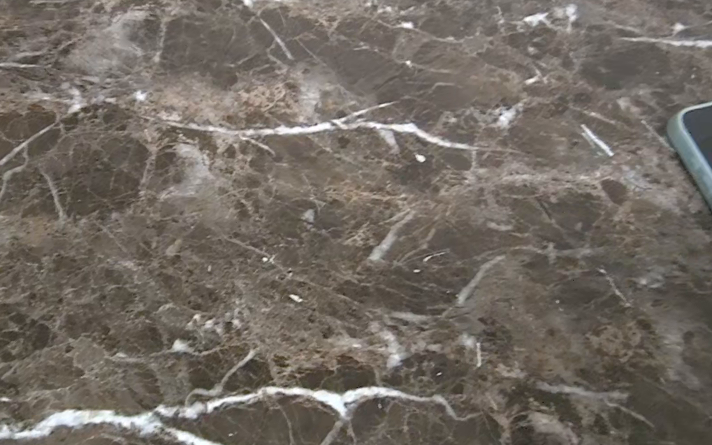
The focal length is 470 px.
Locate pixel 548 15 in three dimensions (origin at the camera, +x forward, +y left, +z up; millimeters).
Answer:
(397, -135, 141)

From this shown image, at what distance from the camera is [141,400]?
22.4 centimetres

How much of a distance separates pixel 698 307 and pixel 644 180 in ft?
0.26

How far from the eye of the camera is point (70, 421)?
8.31 inches

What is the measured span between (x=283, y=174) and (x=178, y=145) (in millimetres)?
70

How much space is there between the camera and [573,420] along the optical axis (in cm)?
27.2

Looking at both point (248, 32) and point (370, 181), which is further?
point (248, 32)

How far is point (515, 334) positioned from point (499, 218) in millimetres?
67

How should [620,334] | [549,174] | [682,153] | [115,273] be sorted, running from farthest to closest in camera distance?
[682,153]
[549,174]
[620,334]
[115,273]

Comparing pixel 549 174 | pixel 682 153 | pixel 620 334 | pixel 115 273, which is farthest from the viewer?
pixel 682 153

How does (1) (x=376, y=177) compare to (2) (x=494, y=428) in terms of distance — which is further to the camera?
(1) (x=376, y=177)

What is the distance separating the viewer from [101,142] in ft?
0.91

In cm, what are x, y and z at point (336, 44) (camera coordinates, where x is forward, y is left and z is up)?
(34.8, 1.7, 11.8)

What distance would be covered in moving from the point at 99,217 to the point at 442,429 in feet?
0.73

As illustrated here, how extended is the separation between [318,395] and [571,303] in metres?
0.15

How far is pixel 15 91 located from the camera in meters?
0.28

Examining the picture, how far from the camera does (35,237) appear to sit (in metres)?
0.24

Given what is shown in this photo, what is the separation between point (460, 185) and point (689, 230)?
0.14 metres

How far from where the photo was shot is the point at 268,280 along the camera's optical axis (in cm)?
26.6

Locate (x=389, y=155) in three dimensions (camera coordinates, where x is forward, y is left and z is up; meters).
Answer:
(0.317, -0.018, 0.040)

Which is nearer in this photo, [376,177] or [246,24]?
[376,177]

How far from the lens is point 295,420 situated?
0.782 ft

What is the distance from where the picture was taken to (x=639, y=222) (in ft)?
1.10
